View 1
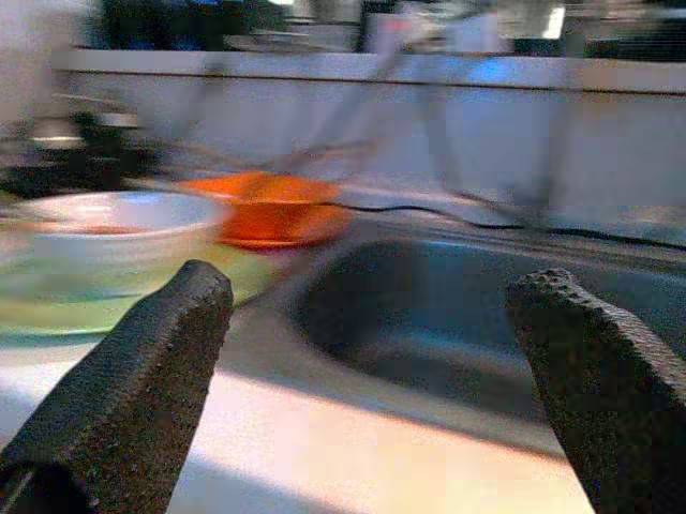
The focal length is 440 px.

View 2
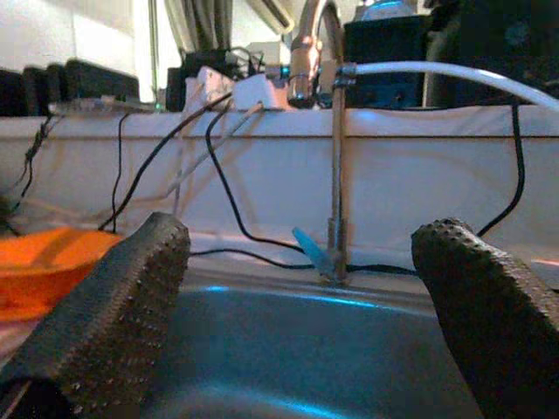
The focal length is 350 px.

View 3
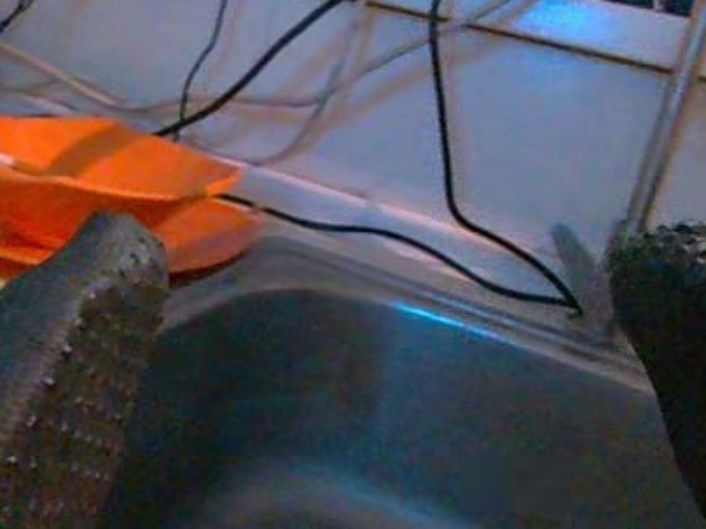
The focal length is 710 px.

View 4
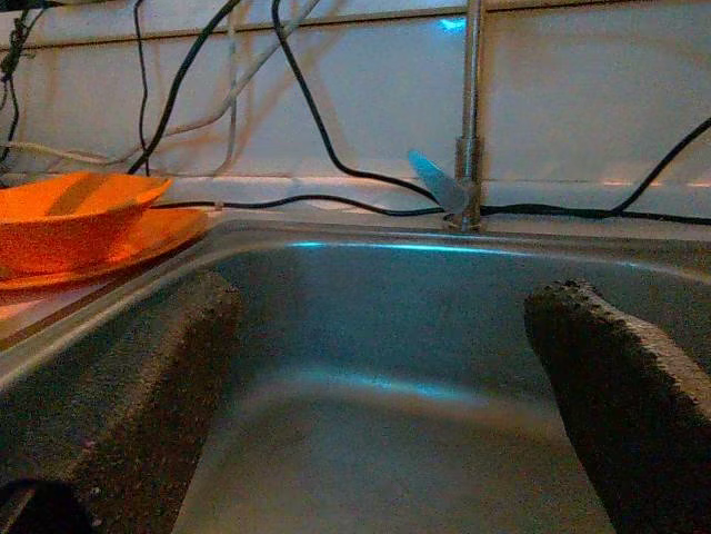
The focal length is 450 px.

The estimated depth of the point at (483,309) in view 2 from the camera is seventy-two millimetres.
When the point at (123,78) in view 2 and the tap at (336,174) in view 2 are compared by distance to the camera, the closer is the tap at (336,174) in view 2.
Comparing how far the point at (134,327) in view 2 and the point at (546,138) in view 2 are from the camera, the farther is the point at (546,138) in view 2.
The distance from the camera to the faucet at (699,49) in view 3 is four hundred thirty-seven millimetres.
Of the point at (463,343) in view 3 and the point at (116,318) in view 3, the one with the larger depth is the point at (463,343) in view 3.
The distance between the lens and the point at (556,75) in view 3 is five hundred seven millimetres.
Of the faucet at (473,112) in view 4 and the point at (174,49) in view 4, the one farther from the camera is the point at (174,49) in view 4.
